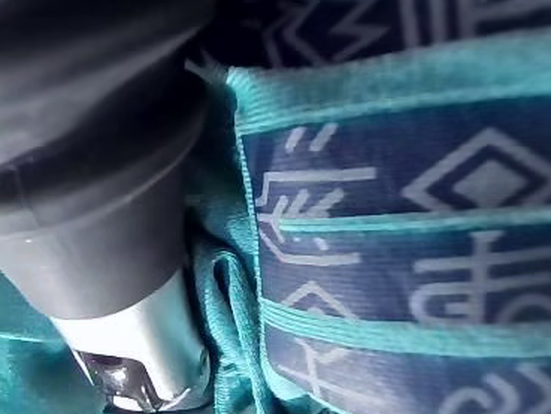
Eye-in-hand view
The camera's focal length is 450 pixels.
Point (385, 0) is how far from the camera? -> 5.1cm.
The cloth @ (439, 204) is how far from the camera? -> 5.0cm.
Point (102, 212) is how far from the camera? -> 5.9cm.
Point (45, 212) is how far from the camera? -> 5.6cm.
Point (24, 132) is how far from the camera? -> 5.1cm.
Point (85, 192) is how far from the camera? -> 5.7cm.
